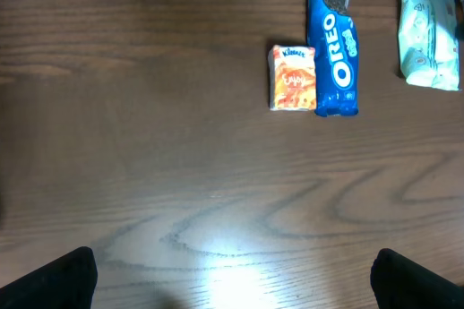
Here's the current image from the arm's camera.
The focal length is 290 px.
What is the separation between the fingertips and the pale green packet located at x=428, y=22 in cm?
43.9 centimeters
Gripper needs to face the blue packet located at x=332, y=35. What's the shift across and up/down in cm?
11.8 centimeters right and 5.6 centimeters up
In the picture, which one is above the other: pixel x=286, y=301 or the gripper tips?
the gripper tips
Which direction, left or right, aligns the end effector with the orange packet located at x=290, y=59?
right
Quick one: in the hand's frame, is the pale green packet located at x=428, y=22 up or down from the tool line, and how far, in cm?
7.0 centimeters up
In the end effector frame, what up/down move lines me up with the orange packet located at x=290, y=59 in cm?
3.1 centimeters up
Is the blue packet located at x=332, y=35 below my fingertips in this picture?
nope
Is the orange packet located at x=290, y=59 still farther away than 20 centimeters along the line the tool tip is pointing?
yep
